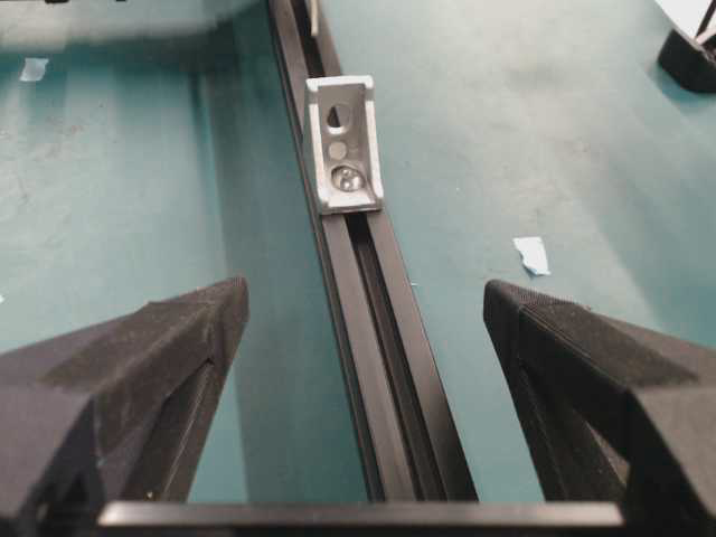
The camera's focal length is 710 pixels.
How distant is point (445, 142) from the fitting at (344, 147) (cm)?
9.7

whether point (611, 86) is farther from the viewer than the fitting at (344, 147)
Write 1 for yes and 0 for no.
1

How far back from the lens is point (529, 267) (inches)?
9.4

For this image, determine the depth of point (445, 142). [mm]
283

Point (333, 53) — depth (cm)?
25.1

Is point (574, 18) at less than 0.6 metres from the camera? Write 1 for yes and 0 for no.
1

